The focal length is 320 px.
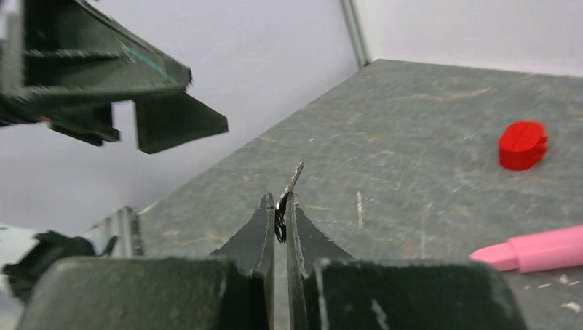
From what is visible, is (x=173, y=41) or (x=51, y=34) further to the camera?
(x=173, y=41)

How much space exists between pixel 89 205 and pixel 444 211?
69.7 cm

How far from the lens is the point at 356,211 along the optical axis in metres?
0.44

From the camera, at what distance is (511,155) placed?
380mm

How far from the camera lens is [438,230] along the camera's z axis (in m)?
0.37

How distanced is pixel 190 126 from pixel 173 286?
23.7 cm

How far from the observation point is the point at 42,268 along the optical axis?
35.9cm

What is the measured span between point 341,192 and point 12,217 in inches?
25.79

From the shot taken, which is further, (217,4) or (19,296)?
(217,4)

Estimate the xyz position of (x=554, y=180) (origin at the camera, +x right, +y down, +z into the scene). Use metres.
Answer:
(0.298, 0.018, 0.360)

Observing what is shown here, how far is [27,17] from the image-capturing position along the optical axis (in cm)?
15.8

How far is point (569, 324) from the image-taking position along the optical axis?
255mm

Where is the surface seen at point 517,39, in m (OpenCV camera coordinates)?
(0.384, -0.213, 0.536)

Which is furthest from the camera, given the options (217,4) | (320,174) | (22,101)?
(217,4)

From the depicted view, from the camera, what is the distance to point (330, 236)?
1.375 feet

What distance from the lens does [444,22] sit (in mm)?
628

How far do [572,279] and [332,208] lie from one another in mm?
262

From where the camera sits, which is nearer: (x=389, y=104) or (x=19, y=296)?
(x=19, y=296)

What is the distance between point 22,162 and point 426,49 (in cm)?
86.4

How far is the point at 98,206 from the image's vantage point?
68.9cm

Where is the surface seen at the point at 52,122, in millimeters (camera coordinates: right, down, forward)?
(-137, -24, 176)

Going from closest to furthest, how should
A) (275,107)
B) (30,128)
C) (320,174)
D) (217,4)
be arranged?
(320,174) → (30,128) → (217,4) → (275,107)

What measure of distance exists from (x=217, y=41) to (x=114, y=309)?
0.74 metres
